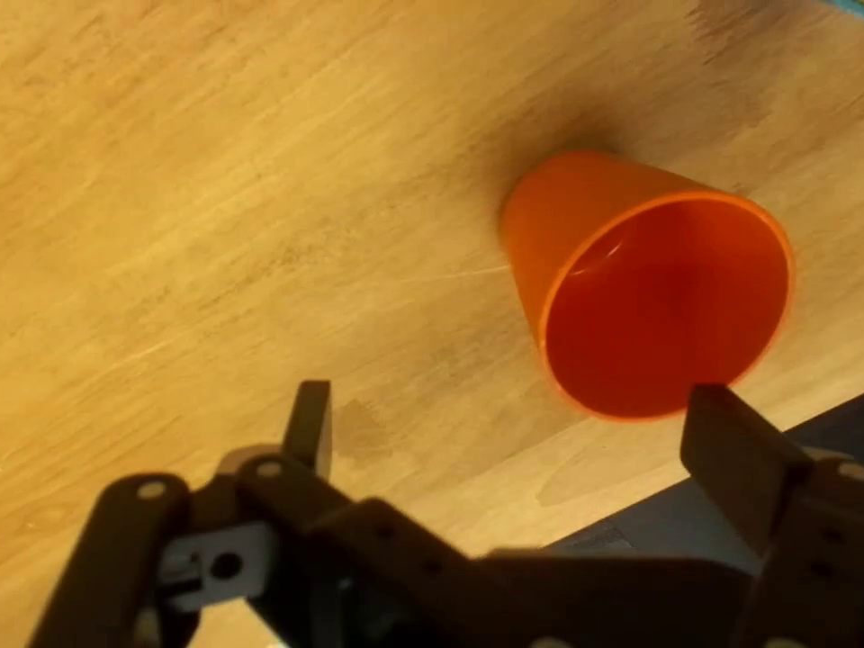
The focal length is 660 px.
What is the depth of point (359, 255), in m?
0.262
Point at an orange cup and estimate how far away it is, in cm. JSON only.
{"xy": [649, 255], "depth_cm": 25.3}
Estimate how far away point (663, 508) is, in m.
0.704
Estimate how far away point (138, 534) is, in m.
0.097
